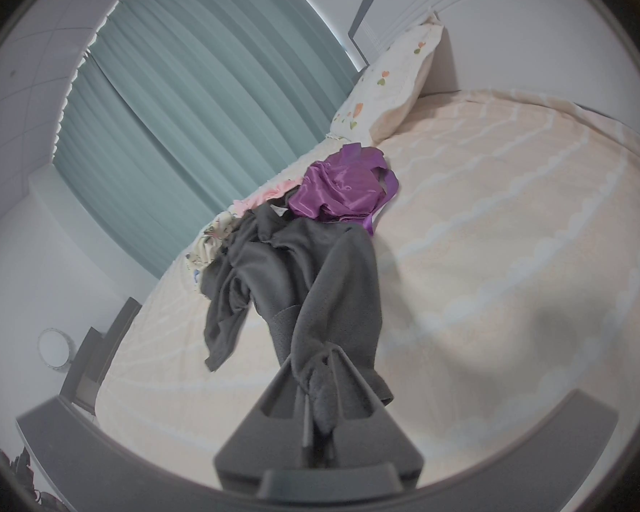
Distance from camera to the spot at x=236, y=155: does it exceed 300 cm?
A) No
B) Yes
A) No
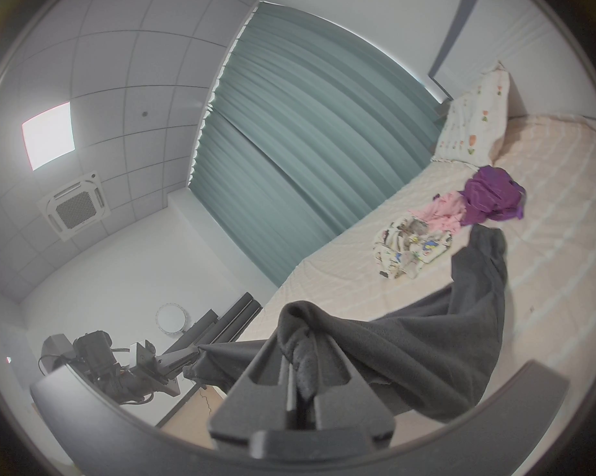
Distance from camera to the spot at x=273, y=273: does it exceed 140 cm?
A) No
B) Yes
B) Yes
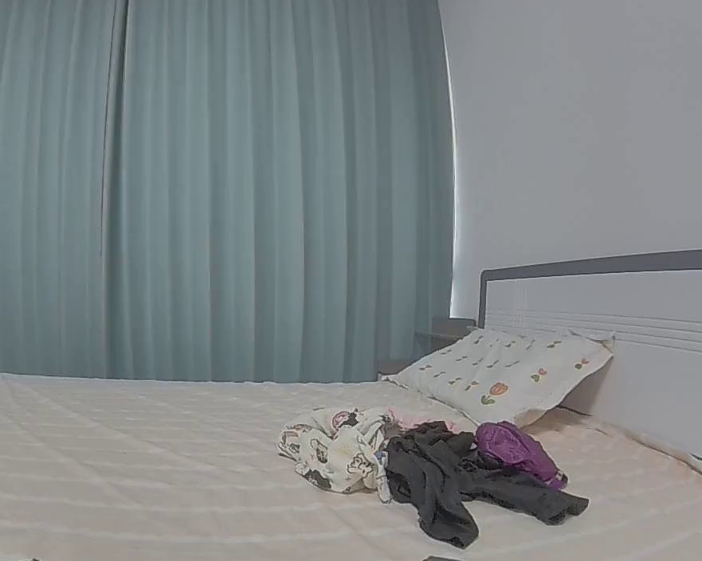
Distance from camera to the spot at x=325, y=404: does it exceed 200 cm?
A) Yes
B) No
B) No
